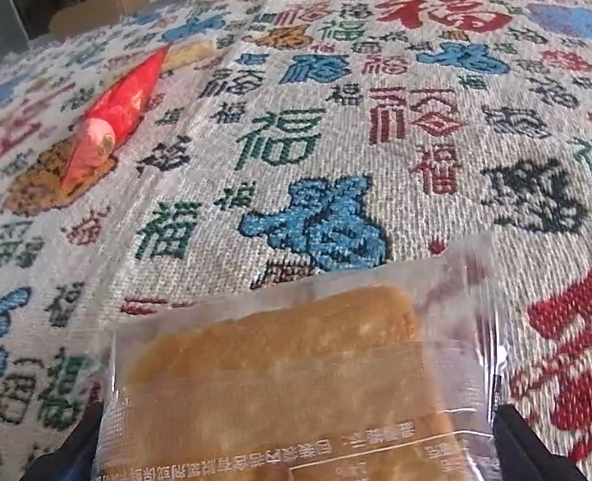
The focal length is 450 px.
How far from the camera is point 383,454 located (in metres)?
0.077

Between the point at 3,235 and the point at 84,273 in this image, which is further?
the point at 3,235

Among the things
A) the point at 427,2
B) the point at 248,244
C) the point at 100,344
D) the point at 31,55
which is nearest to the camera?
the point at 100,344

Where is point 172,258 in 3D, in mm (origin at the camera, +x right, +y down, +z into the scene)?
(-50, 7, 177)

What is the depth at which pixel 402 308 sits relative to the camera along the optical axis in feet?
0.350

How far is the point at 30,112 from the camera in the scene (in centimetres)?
34.4

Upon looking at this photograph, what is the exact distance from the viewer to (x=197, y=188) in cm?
20.8

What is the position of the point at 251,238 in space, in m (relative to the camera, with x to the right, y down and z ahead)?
(-0.017, -0.001, 0.175)

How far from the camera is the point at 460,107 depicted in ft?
0.729

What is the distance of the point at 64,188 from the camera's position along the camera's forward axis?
236mm

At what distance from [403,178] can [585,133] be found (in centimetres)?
10.9

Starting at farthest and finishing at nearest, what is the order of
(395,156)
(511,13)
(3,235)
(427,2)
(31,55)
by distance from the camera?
1. (31,55)
2. (427,2)
3. (511,13)
4. (3,235)
5. (395,156)

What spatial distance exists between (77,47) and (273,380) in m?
0.528

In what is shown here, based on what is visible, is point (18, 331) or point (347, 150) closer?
point (18, 331)

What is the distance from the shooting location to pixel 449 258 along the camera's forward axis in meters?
0.154

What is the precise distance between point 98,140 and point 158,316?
0.401 ft

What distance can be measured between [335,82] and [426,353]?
200mm

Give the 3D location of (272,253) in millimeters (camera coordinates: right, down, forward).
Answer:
(-9, 5, 168)

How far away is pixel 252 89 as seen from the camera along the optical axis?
0.271m

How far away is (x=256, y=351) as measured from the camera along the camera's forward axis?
0.102 m

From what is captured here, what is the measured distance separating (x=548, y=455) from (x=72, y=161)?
0.796 ft

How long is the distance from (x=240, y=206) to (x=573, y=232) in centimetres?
13.8

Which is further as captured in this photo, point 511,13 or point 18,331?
point 511,13
